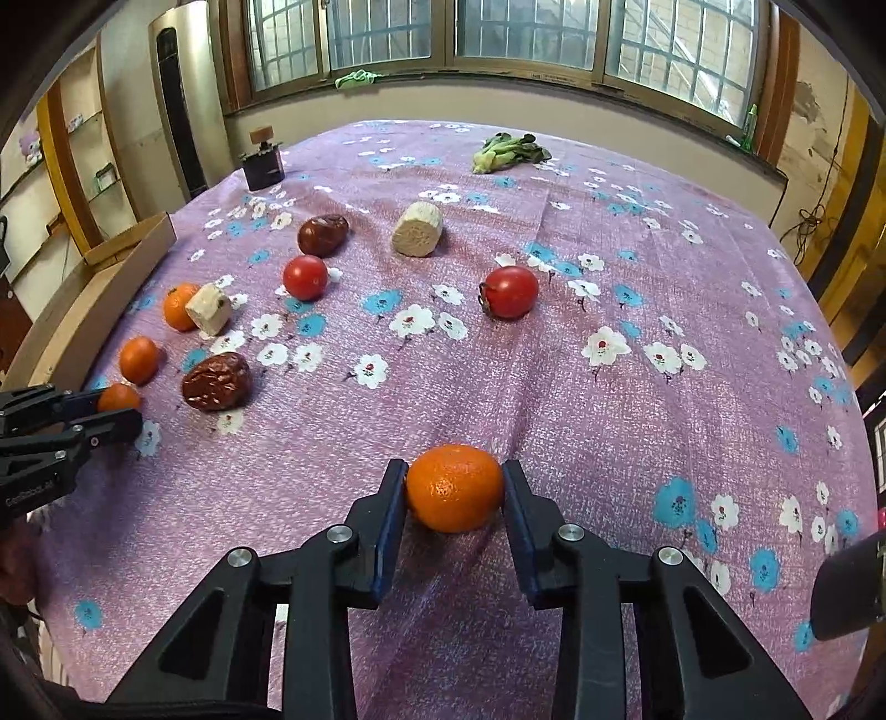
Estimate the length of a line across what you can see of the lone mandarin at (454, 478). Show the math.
True size ~ 3.0 cm
Edge pixels: (454, 444), (454, 533)
Size in the image = 533 - 444 = 89 px
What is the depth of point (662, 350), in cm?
17.8
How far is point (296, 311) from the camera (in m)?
0.20
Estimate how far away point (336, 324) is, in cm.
18.9
